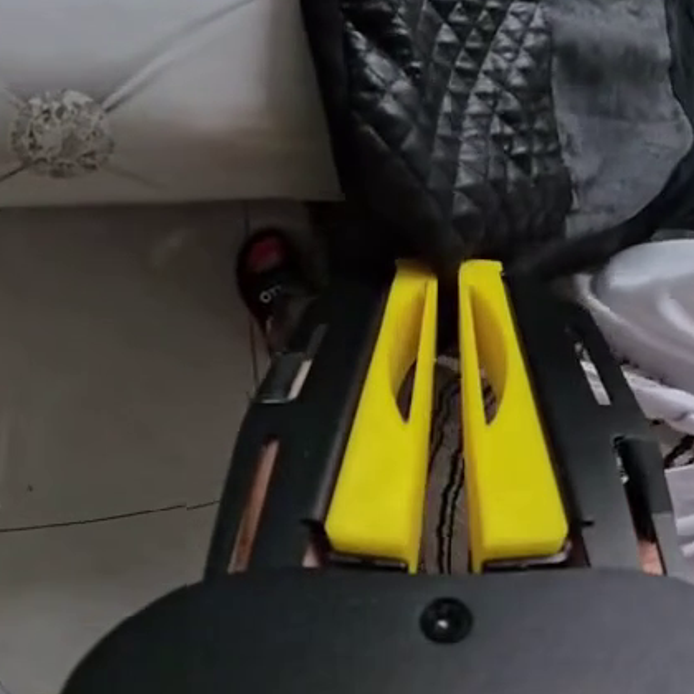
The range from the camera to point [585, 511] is 0.063 m.
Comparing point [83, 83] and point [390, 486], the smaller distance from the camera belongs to point [390, 486].
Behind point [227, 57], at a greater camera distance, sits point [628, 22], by 0.047 m.
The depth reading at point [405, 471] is 0.075 m.
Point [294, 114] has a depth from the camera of 0.145 m.
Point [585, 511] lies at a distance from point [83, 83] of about 0.162 m.
